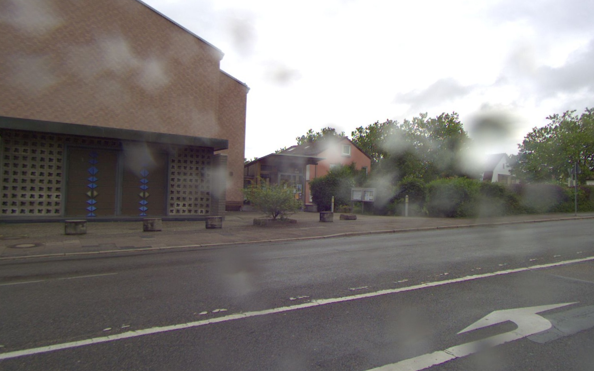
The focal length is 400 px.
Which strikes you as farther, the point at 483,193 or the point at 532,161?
the point at 532,161

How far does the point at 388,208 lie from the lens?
2481 centimetres

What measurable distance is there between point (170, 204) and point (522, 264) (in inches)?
644

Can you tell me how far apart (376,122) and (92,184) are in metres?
65.4

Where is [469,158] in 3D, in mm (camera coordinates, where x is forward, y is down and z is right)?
(45938, -2992, 20072)

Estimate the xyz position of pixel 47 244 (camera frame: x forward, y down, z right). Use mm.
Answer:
(9966, 1406, -6147)

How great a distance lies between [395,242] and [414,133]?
190ft

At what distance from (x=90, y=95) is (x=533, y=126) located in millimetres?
54736

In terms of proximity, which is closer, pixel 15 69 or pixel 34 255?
pixel 34 255

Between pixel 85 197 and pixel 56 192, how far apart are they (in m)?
1.14

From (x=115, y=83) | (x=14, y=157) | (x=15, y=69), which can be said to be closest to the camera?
(x=14, y=157)

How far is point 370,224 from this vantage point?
15.6 metres

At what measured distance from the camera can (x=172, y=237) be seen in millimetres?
11633

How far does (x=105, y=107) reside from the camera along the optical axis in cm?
2165

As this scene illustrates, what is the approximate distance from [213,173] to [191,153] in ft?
5.11

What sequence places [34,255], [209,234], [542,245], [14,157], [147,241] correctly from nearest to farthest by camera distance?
[34,255], [542,245], [147,241], [209,234], [14,157]

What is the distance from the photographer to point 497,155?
69843 millimetres

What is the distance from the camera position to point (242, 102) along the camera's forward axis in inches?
1127

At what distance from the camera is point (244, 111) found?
29106 millimetres

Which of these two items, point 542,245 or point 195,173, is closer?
point 542,245

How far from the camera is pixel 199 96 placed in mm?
24422

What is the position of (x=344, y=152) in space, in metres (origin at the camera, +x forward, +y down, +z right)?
(53.47, -4.27, 6.36)

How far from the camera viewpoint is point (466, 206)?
2152 cm
